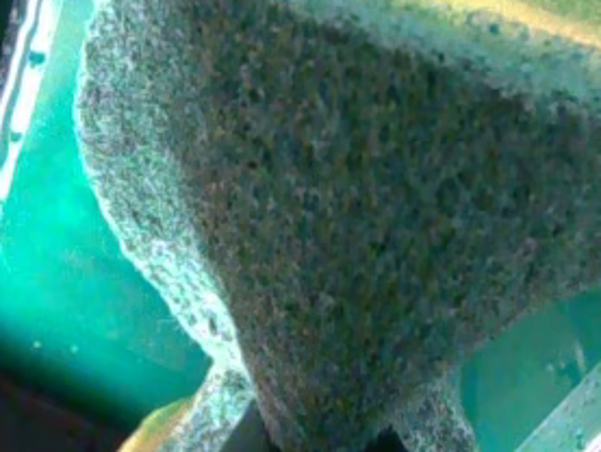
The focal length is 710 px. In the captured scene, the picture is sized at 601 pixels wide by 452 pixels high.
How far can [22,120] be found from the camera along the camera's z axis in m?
0.158

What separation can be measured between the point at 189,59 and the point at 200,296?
1.22 inches

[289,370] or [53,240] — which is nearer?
[289,370]

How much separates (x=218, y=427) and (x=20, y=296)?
112 millimetres

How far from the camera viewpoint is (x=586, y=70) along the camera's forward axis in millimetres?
63

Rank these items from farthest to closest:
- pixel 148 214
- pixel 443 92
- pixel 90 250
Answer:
pixel 90 250 → pixel 148 214 → pixel 443 92

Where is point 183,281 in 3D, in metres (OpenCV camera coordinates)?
(-0.015, 0.007, 0.088)

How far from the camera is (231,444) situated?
0.078m

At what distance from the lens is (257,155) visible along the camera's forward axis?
0.070 meters

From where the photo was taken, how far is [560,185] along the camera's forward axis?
67 millimetres

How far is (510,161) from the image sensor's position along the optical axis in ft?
0.217

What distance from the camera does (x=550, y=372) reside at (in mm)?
169

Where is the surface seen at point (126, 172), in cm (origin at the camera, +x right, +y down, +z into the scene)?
(-2.0, -0.6, 8.3)

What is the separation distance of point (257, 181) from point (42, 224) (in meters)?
0.120

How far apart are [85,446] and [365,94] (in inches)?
6.74

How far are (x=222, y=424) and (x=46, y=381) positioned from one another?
12.7cm

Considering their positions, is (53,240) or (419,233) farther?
(53,240)

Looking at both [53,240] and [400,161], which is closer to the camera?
[400,161]

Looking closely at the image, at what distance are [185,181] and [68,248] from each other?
0.112 meters

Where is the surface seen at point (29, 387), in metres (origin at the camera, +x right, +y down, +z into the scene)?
(-0.078, 0.046, 0.207)

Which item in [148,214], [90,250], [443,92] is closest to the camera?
[443,92]

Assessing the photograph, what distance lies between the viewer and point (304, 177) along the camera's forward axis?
2.72 inches

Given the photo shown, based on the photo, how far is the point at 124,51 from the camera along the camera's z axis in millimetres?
75
